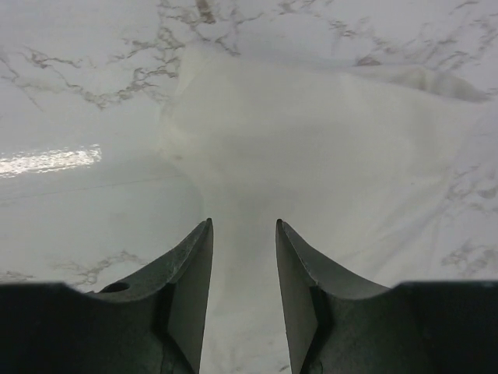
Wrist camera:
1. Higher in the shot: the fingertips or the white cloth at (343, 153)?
The white cloth at (343, 153).
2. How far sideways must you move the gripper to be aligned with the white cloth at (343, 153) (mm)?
87 millimeters to the right.
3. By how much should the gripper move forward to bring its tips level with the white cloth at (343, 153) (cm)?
11.4 centimeters.
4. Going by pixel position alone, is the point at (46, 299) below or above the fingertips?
Below.
